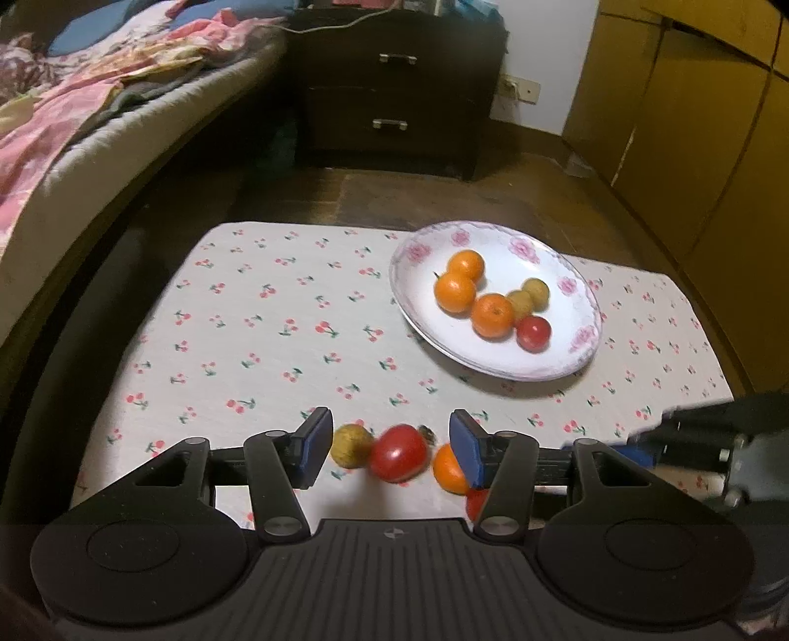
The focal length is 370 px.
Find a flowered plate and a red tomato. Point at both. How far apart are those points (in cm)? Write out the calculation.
Flowered plate: pixel (577, 340), depth ≈ 27.9 cm
Red tomato: pixel (398, 452), depth ≈ 20.1 cm
Difference in the image plane ≈ 16.3 cm
Depth difference = 27.9 - 20.1 = 7.8 cm
Distance = √(difference in the image plane² + depth difference²) = √(16.3² + 7.8²) = 18.1 cm
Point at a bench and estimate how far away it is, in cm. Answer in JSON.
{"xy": [247, 316], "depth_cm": 28.2}
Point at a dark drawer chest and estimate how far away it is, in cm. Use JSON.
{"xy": [395, 89], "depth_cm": 82.1}
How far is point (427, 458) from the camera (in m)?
0.225
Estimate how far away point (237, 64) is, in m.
0.450
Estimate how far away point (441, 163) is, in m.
1.009
